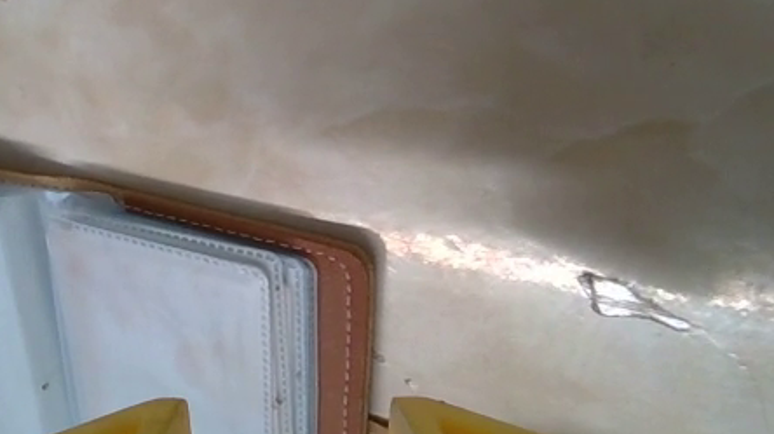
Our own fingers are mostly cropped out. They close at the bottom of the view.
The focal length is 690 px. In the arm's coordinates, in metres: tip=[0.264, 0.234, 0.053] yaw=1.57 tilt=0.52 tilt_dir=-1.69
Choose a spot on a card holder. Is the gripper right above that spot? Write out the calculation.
Card holder: pixel (77, 321)
Spot straight below the gripper: (403, 282)
Gap right in the picture ~ -0.074 m
Gap up in the picture ~ -0.026 m
Picture right, in the arm's axes = (cos(yaw), sin(yaw)) = (cos(1.57), sin(1.57)) = (0.001, 1.000)
Picture up, in the arm's axes = (-sin(yaw), cos(yaw)) = (-1.000, 0.001)
Move = gap right * picture right + gap up * picture up = -0.074 * (0.001, 1.000) + (-0.026) * (-1.000, 0.001) = (0.026, -0.074) m
New position = tip + move = (0.264, 0.234) + (0.026, -0.074) = (0.290, 0.160) m
Distance to move = sqrt(0.026**2 + (-0.074)**2) = 0.078 m
Lined up (within 0.02 m)? 0.078 >= 0.02, so no
